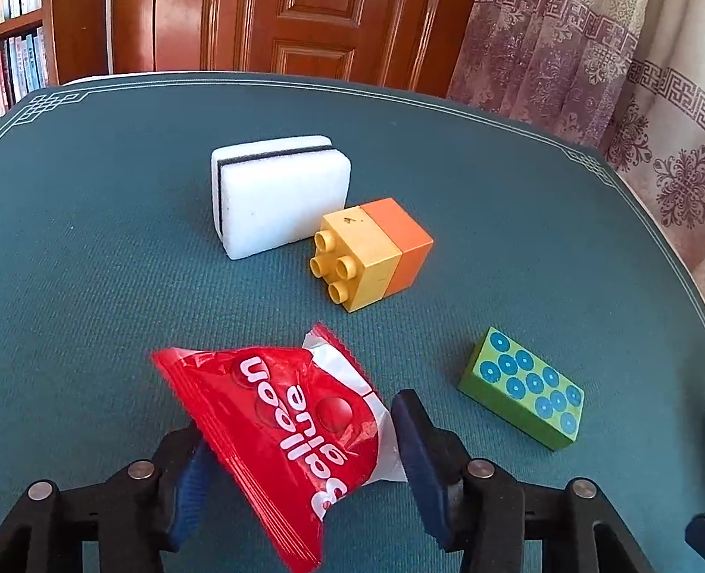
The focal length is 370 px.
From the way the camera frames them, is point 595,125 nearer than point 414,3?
Yes

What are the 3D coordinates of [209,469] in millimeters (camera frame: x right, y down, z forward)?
(-38, 49, 85)

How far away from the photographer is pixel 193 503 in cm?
7.0

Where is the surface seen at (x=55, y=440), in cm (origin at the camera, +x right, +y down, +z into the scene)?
(-10.8, 5.6, 9.3)

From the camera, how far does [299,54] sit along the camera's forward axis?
0.727 metres

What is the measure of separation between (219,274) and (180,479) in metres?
0.106

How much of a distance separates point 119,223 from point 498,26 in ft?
2.121

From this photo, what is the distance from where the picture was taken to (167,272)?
0.502ft

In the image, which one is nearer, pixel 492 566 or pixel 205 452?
pixel 492 566

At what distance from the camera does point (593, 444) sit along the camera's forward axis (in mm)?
142

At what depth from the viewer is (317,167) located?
0.155m

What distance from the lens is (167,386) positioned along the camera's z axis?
0.396ft

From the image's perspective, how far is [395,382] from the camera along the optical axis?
0.145 meters

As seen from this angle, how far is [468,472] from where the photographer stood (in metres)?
0.076

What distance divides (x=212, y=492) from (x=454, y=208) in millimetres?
214

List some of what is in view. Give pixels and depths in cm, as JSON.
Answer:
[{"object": "green studded brick", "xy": [520, 387], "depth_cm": 13.8}, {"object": "yellow-orange block", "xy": [371, 253], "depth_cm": 14.3}, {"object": "white sponge", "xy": [279, 193], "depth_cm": 15.0}]

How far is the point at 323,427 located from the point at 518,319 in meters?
0.133

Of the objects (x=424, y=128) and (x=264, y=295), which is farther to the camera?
(x=424, y=128)
